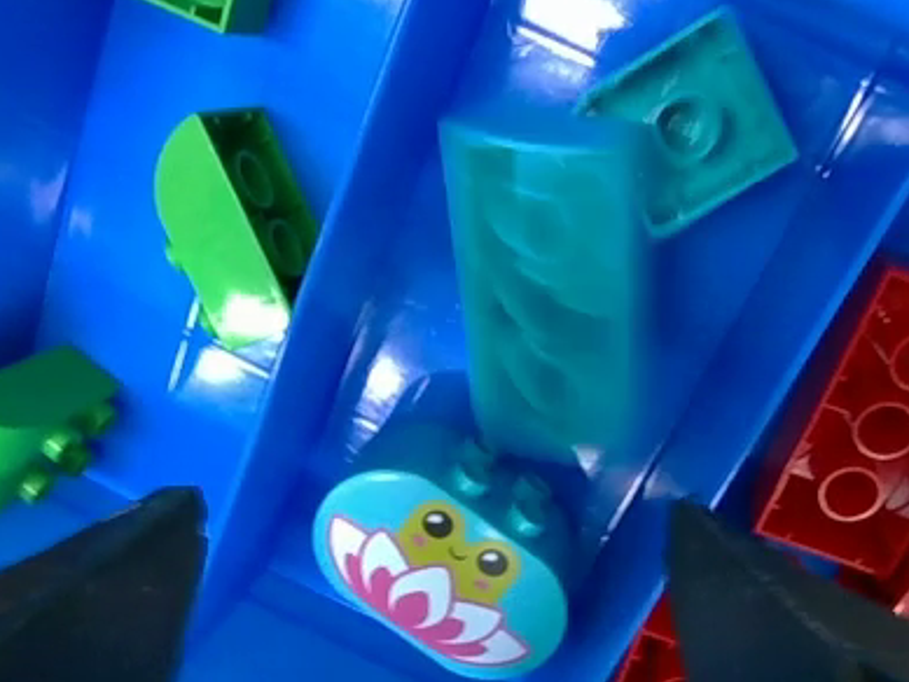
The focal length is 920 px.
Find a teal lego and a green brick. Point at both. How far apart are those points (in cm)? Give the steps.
Teal lego: pixel (695, 89), depth ≈ 17.6 cm
Green brick: pixel (234, 213), depth ≈ 19.0 cm
Difference in the image plane ≈ 9.4 cm
Depth difference = 19.0 - 17.6 = 1.4 cm
Straight-line distance = sqrt(difference in the image plane^2 + depth difference^2) = sqrt(9.4^2 + 1.4^2) = 9.5 cm
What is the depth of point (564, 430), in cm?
19.8
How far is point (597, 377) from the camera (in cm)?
18.7
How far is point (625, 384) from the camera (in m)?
0.186
